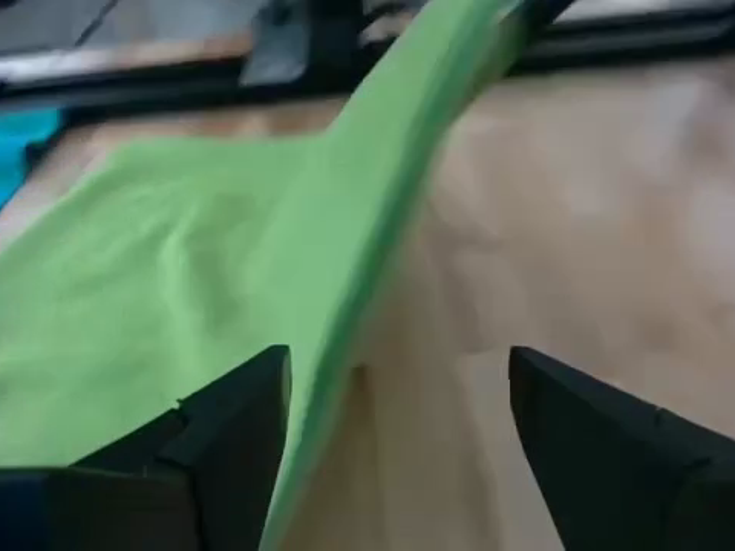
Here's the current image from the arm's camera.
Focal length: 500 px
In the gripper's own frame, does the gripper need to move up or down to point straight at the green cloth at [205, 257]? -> down
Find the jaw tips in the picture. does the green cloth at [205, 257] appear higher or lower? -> higher
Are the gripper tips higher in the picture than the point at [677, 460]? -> yes
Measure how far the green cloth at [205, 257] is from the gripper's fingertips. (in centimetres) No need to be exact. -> 21 cm
